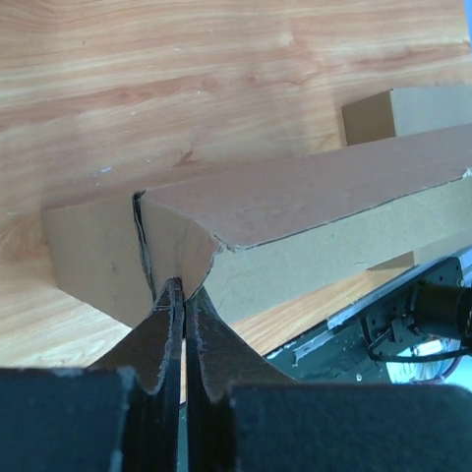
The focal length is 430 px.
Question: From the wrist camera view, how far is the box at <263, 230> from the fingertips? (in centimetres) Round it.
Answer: 4 cm.

